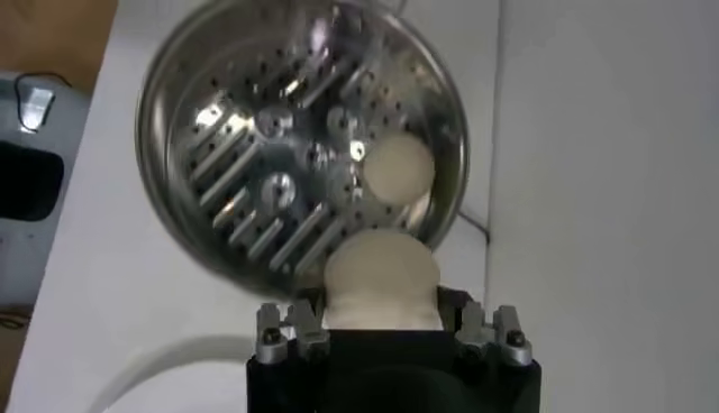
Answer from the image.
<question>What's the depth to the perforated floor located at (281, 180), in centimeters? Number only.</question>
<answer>38.2</answer>
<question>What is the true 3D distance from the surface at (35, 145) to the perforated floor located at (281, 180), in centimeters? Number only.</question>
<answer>90.4</answer>
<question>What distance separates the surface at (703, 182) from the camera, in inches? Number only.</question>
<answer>12.2</answer>
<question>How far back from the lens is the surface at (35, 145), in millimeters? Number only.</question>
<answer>903</answer>
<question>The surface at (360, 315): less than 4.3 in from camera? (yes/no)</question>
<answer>No.</answer>
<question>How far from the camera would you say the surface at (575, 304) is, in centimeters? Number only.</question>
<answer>41.9</answer>
